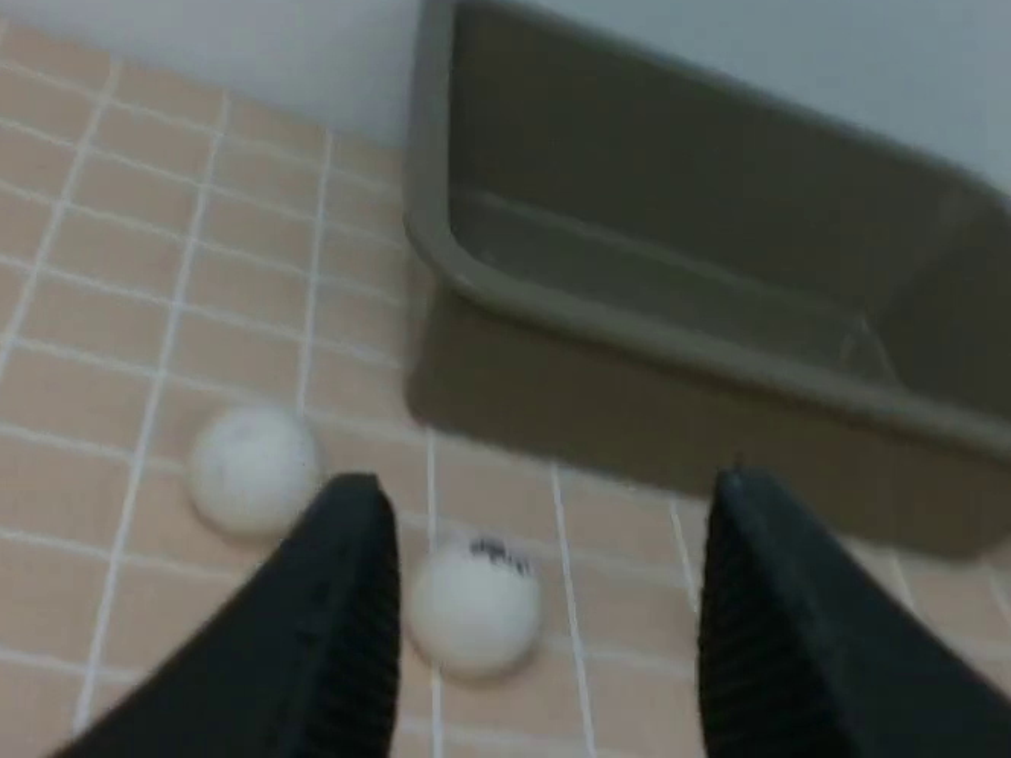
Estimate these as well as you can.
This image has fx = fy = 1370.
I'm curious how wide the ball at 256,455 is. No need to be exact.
Roughly 38 mm
